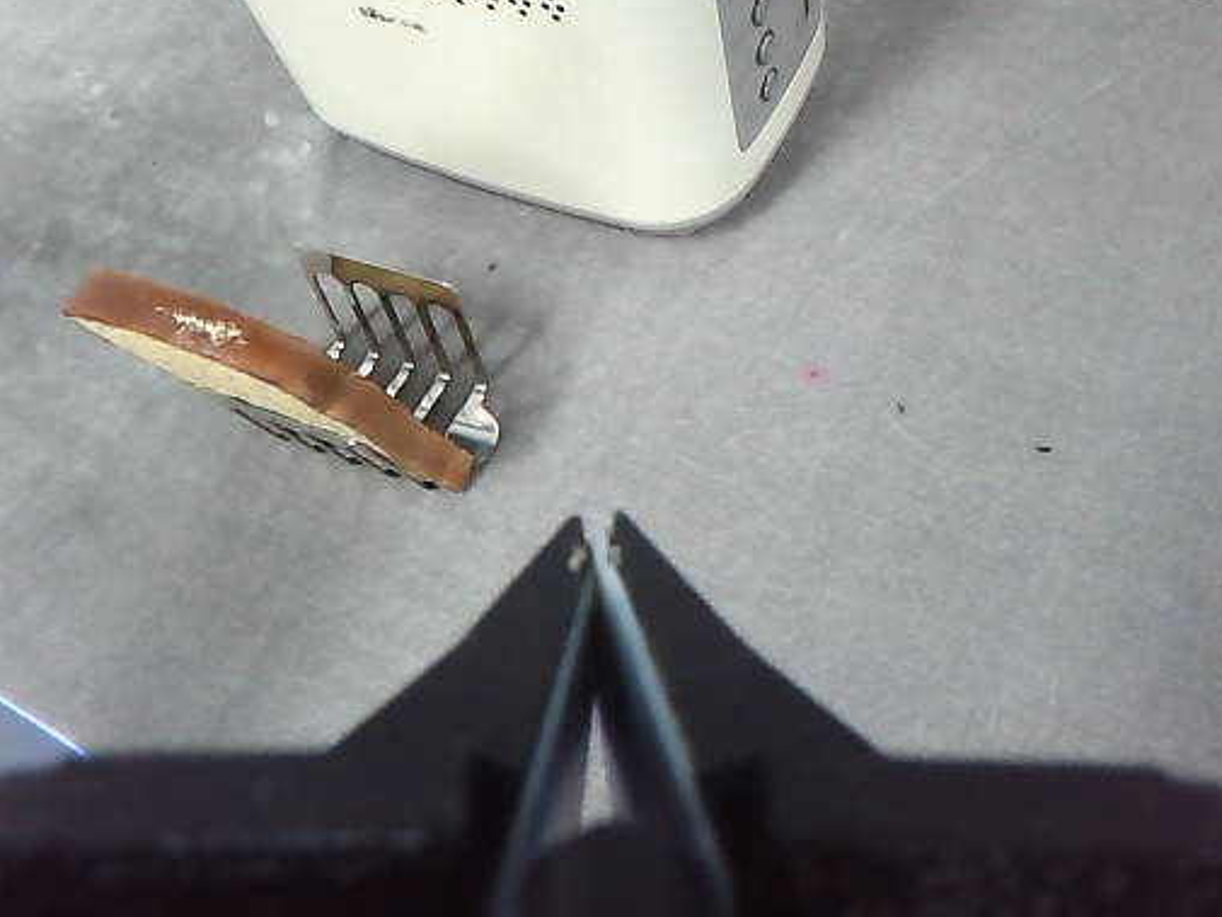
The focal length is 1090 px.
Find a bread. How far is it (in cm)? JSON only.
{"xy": [221, 349], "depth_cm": 32.4}
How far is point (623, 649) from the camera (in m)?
0.102
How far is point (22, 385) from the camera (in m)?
0.529
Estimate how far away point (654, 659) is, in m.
0.094
